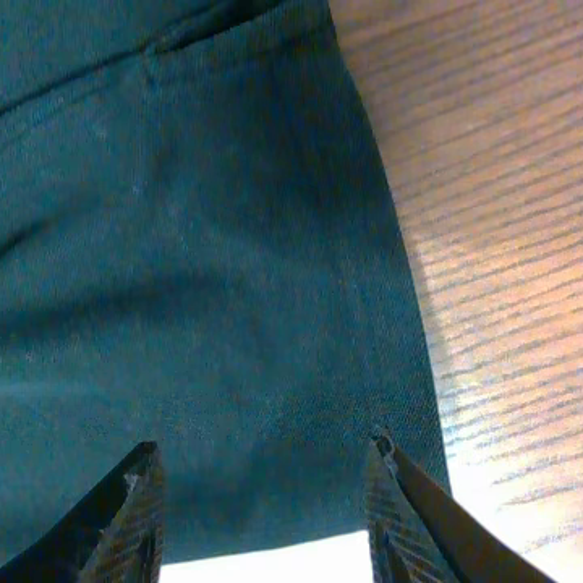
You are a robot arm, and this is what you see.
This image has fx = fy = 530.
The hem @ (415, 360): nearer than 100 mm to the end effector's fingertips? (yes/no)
Yes.
